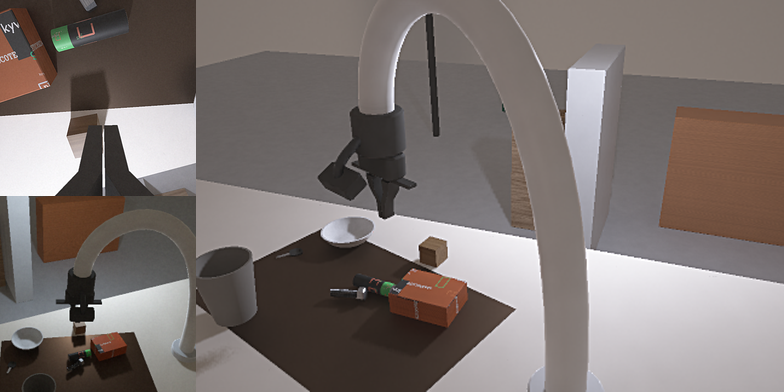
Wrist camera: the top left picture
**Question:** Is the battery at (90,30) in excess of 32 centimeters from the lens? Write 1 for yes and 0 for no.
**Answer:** 0

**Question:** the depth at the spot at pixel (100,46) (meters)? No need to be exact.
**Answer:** It's 0.18 meters away.

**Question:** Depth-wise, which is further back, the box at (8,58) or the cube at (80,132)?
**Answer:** The cube, it's more distant.

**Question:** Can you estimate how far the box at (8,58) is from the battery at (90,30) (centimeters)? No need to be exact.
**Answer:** Around 8 centimeters.

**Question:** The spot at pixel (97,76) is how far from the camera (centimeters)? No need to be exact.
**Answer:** I'd say 20 centimeters.

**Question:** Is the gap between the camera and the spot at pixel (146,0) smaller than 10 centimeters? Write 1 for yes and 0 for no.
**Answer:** 0

